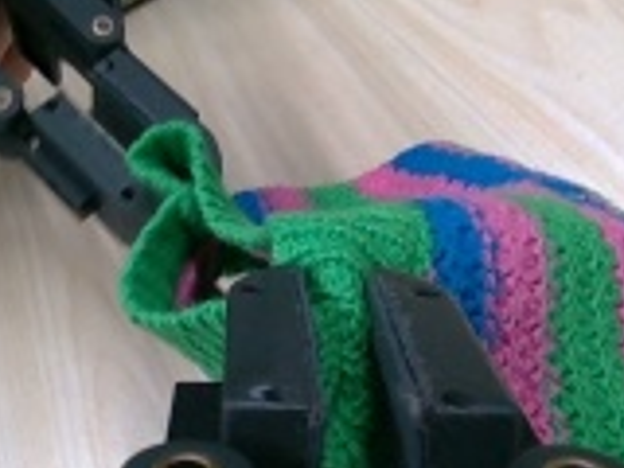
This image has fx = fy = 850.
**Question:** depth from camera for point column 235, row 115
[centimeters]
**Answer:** 30.9

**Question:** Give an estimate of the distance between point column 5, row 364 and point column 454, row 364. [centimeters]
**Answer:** 22.0

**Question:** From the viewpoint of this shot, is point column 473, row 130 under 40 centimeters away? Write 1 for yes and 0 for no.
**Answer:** 1

